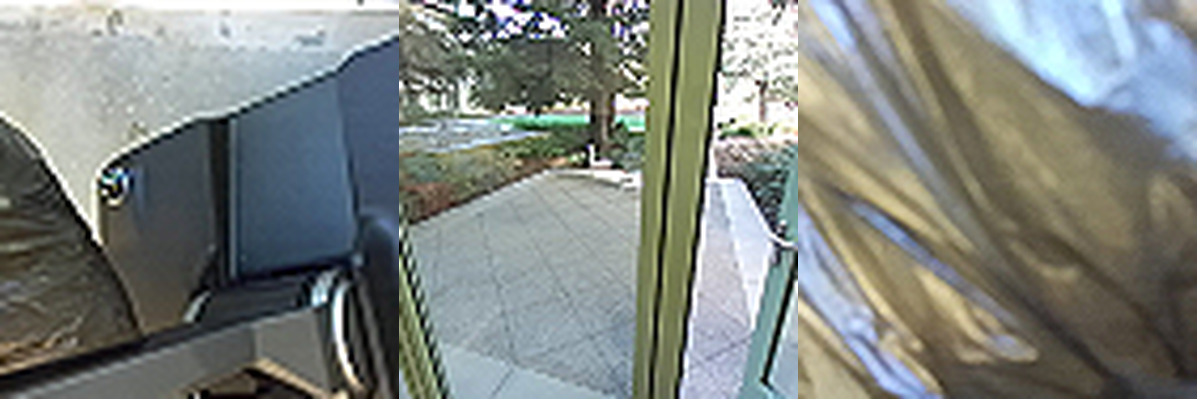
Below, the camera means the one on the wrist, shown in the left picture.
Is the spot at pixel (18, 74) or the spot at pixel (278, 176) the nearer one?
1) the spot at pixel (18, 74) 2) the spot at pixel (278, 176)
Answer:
2
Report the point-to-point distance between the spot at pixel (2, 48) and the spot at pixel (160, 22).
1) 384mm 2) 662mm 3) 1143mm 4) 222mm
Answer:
2
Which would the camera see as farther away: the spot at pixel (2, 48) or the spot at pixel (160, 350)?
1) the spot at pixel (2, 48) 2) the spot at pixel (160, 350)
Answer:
1
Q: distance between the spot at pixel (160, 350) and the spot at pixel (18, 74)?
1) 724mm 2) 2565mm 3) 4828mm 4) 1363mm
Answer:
4
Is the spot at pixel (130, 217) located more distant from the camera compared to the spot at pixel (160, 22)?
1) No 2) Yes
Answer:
1
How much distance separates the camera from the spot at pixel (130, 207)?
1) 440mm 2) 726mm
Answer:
2
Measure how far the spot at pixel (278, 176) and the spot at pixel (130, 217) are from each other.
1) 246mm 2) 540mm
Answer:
1
